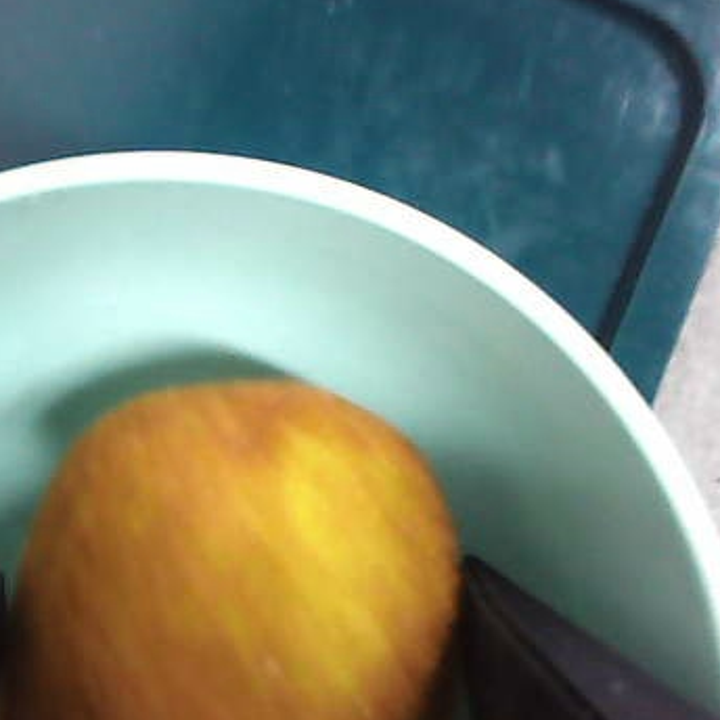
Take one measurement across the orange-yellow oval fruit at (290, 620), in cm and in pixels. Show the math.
Actual span ≈ 5.3 cm
Endpoints: (11, 620), (455, 620)
Span in pixels = 455 − 11 = 444 px
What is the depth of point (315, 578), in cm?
10.2
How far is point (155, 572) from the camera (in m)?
0.104
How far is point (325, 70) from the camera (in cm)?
17.6
